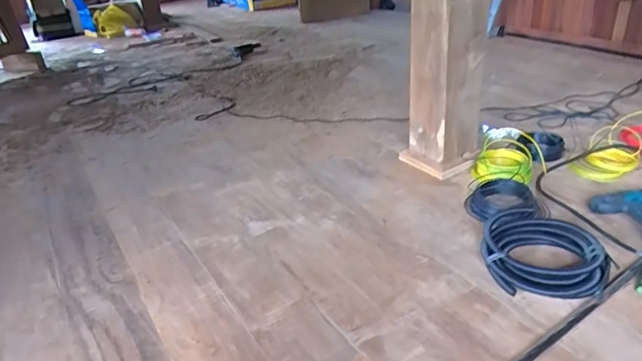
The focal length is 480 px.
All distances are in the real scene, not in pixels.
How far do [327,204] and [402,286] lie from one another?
16.56 inches

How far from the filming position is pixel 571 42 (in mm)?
2547

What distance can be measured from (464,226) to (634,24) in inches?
66.11

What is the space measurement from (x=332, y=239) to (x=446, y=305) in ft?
1.296

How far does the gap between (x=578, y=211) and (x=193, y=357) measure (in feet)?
3.593

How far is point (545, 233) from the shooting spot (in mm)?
1230

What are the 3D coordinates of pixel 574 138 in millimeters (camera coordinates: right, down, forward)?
(854, -140, 1612)

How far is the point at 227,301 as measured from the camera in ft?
3.795

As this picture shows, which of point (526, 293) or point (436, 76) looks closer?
point (526, 293)

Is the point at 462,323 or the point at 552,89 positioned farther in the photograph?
the point at 552,89

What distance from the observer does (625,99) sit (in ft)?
6.275

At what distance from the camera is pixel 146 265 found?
4.434ft

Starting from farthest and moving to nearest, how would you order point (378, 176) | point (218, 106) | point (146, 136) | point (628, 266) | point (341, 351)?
point (218, 106)
point (146, 136)
point (378, 176)
point (628, 266)
point (341, 351)

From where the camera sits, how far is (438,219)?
137.2cm

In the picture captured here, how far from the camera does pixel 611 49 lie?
2421mm

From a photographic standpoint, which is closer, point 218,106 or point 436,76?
point 436,76

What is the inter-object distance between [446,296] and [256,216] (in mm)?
621

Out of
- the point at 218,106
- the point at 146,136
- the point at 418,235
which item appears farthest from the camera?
the point at 218,106

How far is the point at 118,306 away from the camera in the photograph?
1.167 m

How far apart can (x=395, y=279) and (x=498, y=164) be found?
56.3cm

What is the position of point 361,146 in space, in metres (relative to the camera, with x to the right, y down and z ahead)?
(0.151, -0.126, 1.802)

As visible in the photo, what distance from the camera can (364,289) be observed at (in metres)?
1.151

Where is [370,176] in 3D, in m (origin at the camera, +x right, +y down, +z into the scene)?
(0.168, -0.014, 1.629)
